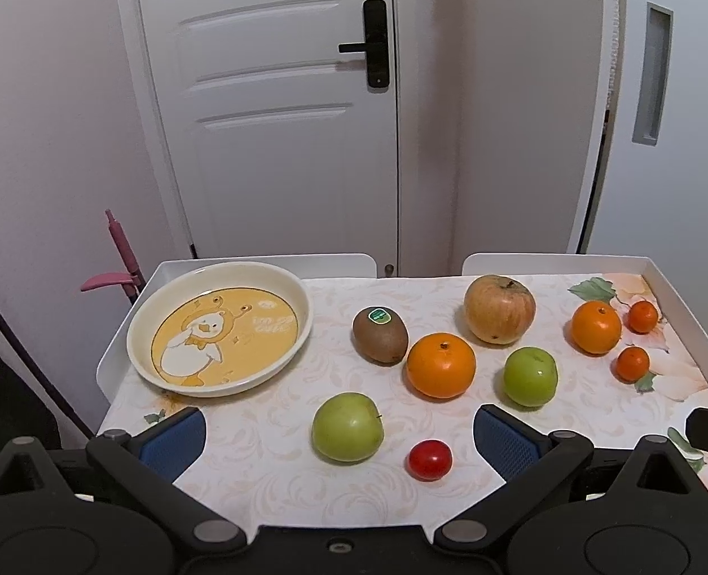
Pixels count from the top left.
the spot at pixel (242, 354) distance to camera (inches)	16.2
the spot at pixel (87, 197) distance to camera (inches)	37.2
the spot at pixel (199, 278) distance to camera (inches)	19.0
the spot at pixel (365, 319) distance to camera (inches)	15.9
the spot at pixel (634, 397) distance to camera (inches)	13.5
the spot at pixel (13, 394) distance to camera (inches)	19.9
